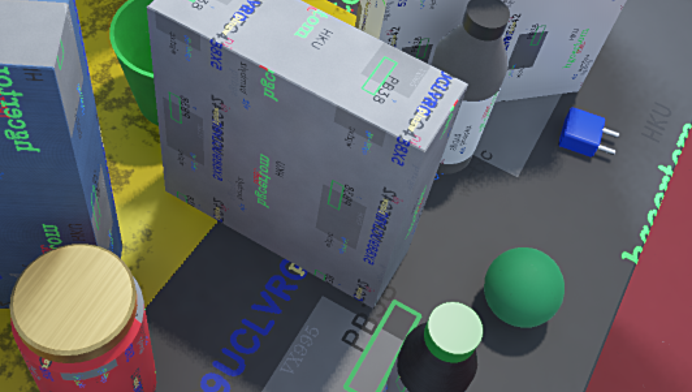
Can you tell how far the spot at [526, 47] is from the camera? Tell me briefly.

About 27.7 inches from the camera.

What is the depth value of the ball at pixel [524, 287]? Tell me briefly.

Around 24.1 inches.

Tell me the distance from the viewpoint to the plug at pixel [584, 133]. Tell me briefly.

Its depth is about 28.8 inches.

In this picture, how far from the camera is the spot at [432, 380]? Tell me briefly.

It's about 20.0 inches away.

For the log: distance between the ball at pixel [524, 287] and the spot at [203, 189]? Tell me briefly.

About 9.3 inches apart.

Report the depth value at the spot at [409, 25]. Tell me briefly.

Roughly 25.4 inches from the viewpoint.

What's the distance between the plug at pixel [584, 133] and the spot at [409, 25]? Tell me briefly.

About 7.4 inches.

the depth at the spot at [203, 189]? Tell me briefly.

Around 25.3 inches.

